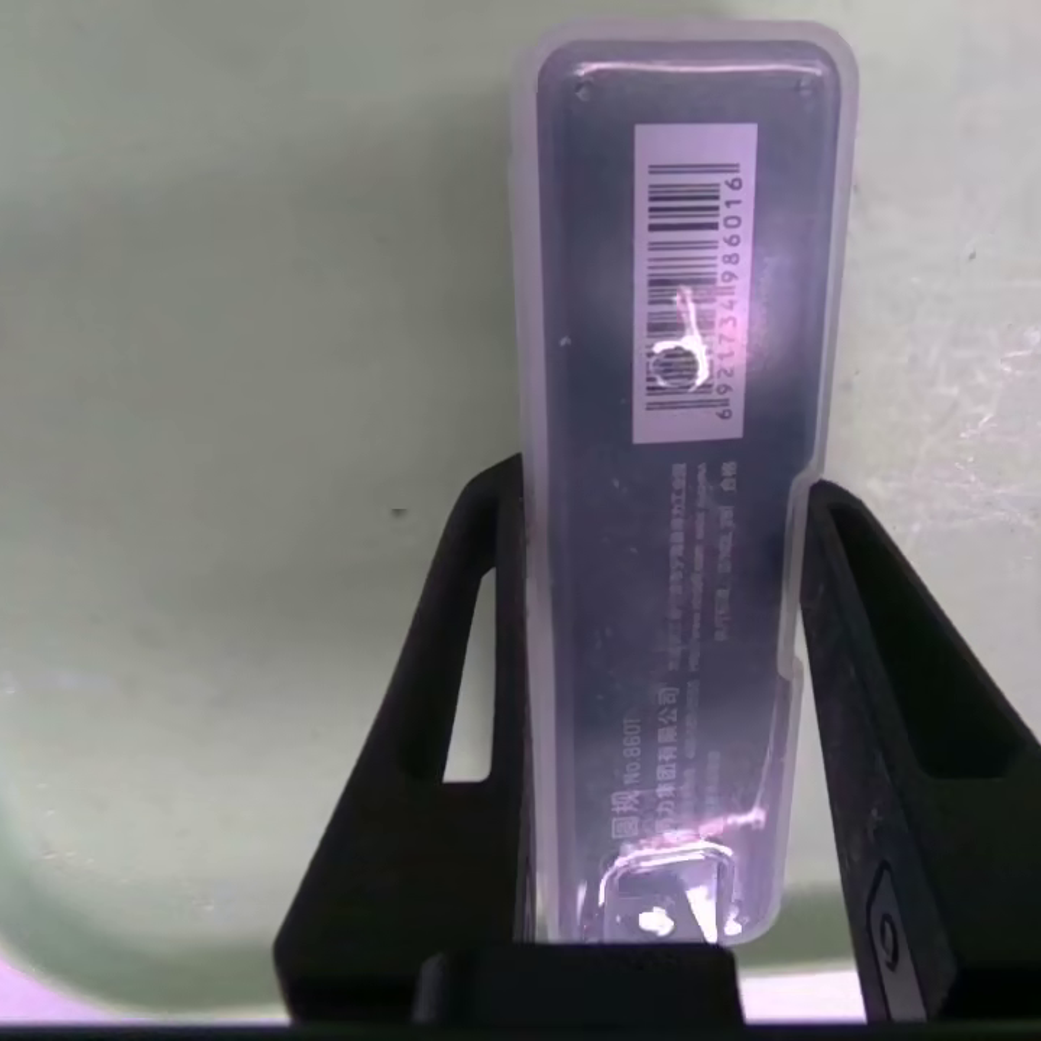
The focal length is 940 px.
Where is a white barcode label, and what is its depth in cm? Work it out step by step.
Pixel: (696, 156)
Endpoints: (691, 439), (695, 124)
Size in the image = sqrt((695 - 691)^2 + (439 - 124)^2) = 315 px
Actual size: about 4.1 cm
Depth = focal length * actual size / size in the image = 940 * 4.1 / 315 = 12.2 cm
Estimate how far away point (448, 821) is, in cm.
9.0
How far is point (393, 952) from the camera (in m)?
0.077
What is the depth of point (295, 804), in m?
0.162
